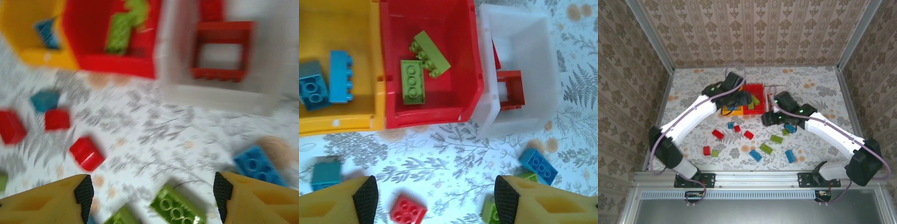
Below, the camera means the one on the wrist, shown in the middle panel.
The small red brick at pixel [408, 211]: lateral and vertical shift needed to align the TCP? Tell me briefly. Translate 1.3 in left and 6.7 in down.
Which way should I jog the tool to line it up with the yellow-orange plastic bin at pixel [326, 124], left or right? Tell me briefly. Left.
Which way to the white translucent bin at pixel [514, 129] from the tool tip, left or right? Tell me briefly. Looks like right.
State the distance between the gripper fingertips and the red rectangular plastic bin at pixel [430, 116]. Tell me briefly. I'd put it at 7.0 in.
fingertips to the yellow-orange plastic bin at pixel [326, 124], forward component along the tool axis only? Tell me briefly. Roughly 5.2 in.
